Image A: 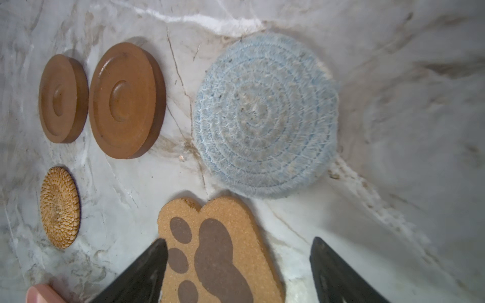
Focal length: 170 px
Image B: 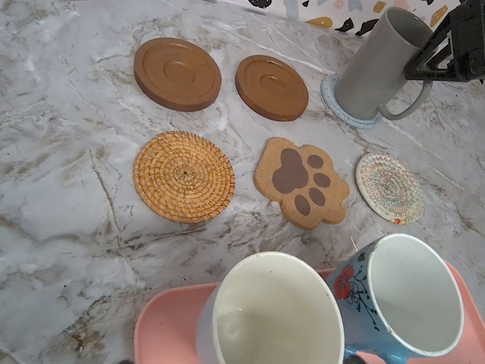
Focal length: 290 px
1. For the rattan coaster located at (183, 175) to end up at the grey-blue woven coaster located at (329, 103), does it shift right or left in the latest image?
Right.
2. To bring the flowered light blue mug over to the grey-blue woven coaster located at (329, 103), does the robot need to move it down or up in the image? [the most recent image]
Up.
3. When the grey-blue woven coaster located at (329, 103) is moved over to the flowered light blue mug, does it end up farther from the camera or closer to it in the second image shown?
Closer.
